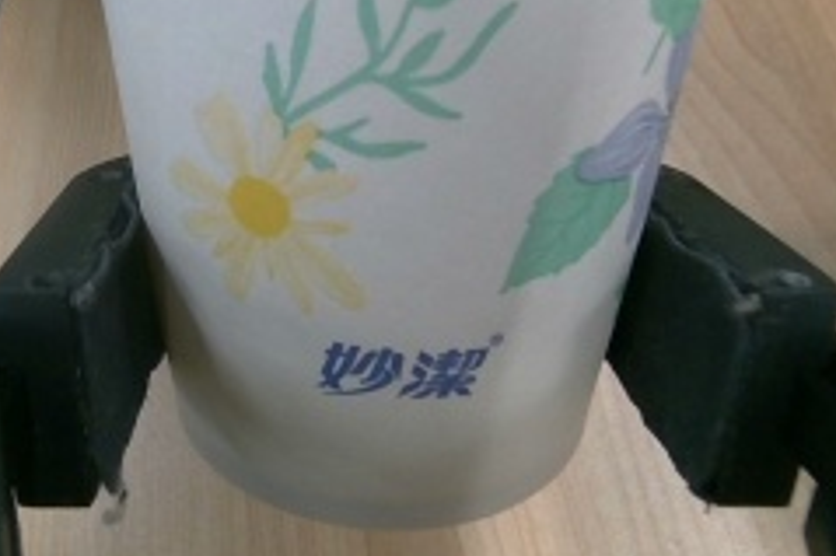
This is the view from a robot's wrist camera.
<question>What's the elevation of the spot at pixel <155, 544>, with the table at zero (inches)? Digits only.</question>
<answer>0.0</answer>
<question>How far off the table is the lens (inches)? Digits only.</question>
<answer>7.5</answer>
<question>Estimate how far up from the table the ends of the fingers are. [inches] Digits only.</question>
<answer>3.7</answer>
